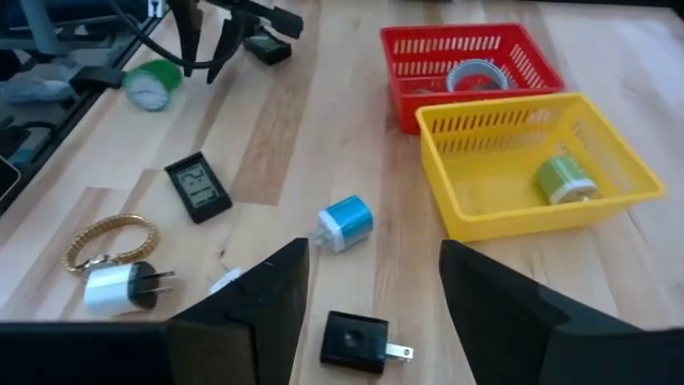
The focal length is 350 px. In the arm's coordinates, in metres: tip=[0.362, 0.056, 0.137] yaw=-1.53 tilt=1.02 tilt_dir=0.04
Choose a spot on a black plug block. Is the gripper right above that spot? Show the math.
Black plug block: at (358, 342)
Going straight down, the gripper lands at: (359, 349)
Offset right in the picture ≈ 0.000 m
Offset up in the picture ≈ 0.004 m
Picture right, in the arm's axes = (cos(yaw), sin(yaw)) = (cos(-1.53), sin(-1.53)) = (0.041, -0.999)
Picture up, in the arm's axes = (-sin(yaw), cos(yaw)) = (0.999, 0.041)
Move = offset right × picture right + offset up × picture up = 0.000 × (0.041, -0.999) + 0.004 × (0.999, 0.041) = (0.004, 0.000) m
New position = tip + move = (0.362, 0.056) + (0.004, 0.000) = (0.366, 0.056) m
Distance to move = √(0.004² + 0.000²) = 0.004 m
Lined up (within 0.02 m)? 0.004 < 0.02, so yes
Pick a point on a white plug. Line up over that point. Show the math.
White plug: at (118, 288)
Going straight down, the gripper lands at: (359, 349)
Offset right in the picture ≈ -0.159 m
Offset up in the picture ≈ 0.037 m
Picture right, in the arm's axes = (cos(yaw), sin(yaw)) = (cos(-1.53), sin(-1.53)) = (0.041, -0.999)
Picture up, in the arm's axes = (-sin(yaw), cos(yaw)) = (0.999, 0.041)
Move = offset right × picture right + offset up × picture up = -0.159 × (0.041, -0.999) + 0.037 × (0.999, 0.041) = (0.030, 0.160) m
New position = tip + move = (0.362, 0.056) + (0.030, 0.160) = (0.392, 0.216) m
Distance to move = √(0.030² + 0.160²) = 0.163 m
Lined up before the move (within 0.02 m)? 0.163 ≥ 0.02, so no
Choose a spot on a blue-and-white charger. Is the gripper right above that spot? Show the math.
Blue-and-white charger: at (346, 222)
Going straight down, the gripper lands at: (359, 349)
Offset right in the picture ≈ -0.006 m
Offset up in the picture ≈ 0.088 m
Picture right, in the arm's axes = (cos(yaw), sin(yaw)) = (cos(-1.53), sin(-1.53)) = (0.041, -0.999)
Picture up, in the arm's axes = (-sin(yaw), cos(yaw)) = (0.999, 0.041)
Move = offset right × picture right + offset up × picture up = -0.006 × (0.041, -0.999) + 0.088 × (0.999, 0.041) = (0.088, 0.010) m
New position = tip + move = (0.362, 0.056) + (0.088, 0.010) = (0.450, 0.066) m
Distance to move = √(0.088² + 0.010²) = 0.089 m
Lined up (within 0.02 m)? 0.089 ≥ 0.02, so no
